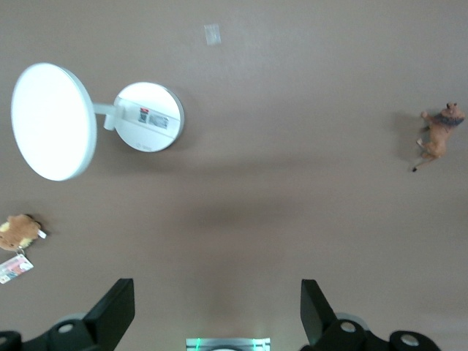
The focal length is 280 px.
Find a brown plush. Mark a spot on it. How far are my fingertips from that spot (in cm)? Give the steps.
Where the fingertips would meet: pixel (218, 285), depth ≈ 16.4 cm
Brown plush: pixel (20, 230), depth ≈ 55.2 cm
Ahead = object depth - fingertip depth = 55.2 - 16.4 = 38.8 cm
Right of the fingertips ≈ -41.5 cm
Down from the fingertips ≈ 4.0 cm
Distance = √(ahead² + right² + down²) = √(38.8² + (-41.5)² + 4.0²) = 57.0 cm
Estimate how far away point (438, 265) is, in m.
0.59
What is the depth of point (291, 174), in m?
0.54
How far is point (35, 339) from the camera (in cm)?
10.6
